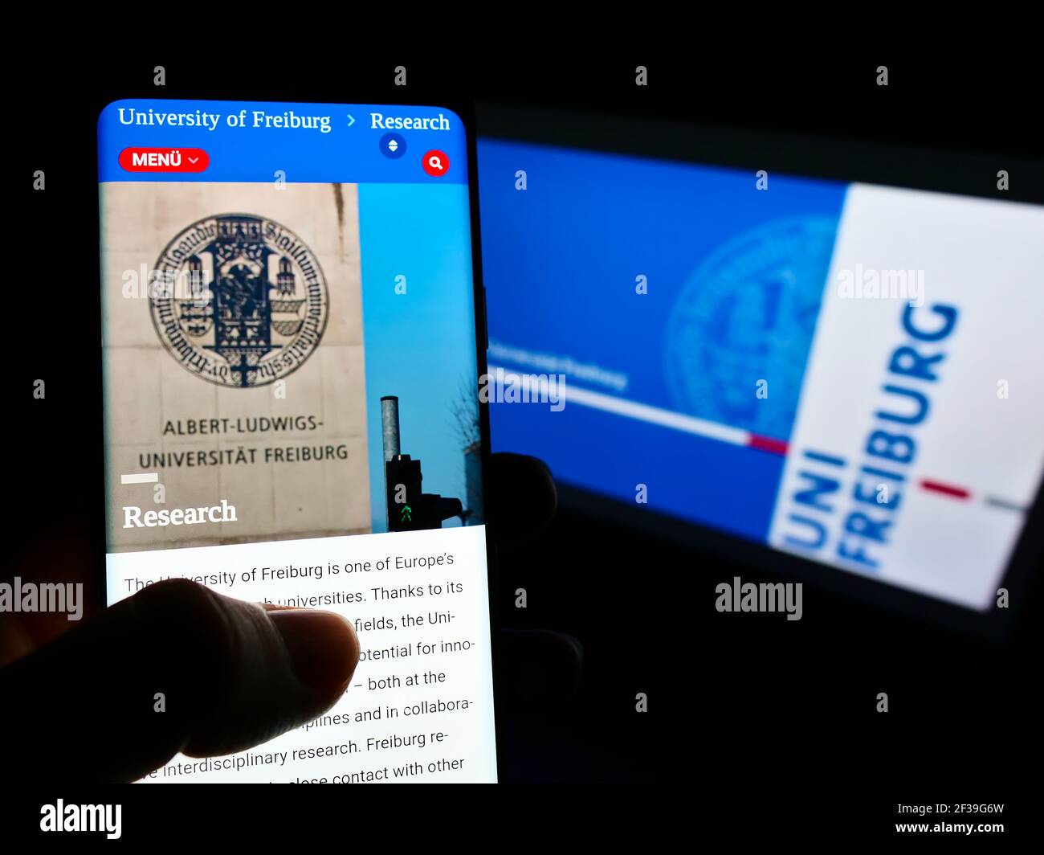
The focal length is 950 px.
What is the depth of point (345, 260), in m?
0.181
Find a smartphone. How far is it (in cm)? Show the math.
Location: (307, 407)
Edge pixels: (239, 104), (390, 779)
Size in pixels = √((390 - 239)² + (779 - 104)²) = 692 px
Actual size ≈ 13.0 cm
Depth = focal length × actual size / size in pixels = 950 × 13.0 / 692 = 17.8 cm
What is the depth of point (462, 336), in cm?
18.5
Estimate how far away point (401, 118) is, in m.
0.183
